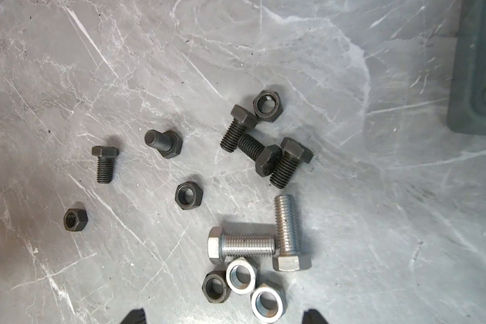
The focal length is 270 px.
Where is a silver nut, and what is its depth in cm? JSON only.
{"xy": [268, 309], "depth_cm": 20.2}
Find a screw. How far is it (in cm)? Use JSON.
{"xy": [106, 153], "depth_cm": 26.0}
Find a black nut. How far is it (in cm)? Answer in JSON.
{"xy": [187, 192], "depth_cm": 24.0}
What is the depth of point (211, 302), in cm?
22.2
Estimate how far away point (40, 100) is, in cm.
33.3
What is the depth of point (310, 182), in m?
0.203
